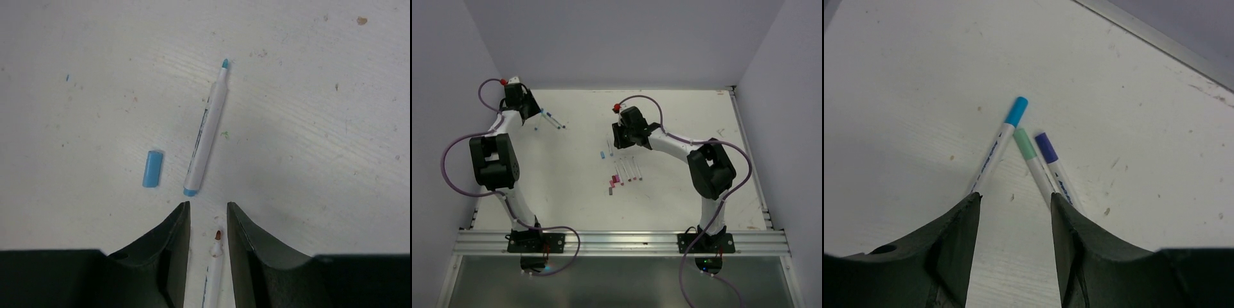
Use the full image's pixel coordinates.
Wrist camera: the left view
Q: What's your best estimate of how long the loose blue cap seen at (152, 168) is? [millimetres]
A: ~32 millimetres.
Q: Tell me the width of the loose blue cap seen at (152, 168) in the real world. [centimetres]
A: ~1.4 centimetres.
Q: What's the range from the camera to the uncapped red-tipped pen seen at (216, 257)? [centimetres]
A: ~20.8 centimetres.
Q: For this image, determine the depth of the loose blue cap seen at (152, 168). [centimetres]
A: ~21.5 centimetres.
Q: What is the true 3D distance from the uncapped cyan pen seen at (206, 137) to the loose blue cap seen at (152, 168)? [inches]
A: ~2.1 inches.
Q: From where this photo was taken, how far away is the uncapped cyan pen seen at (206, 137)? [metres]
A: ~0.206 metres.
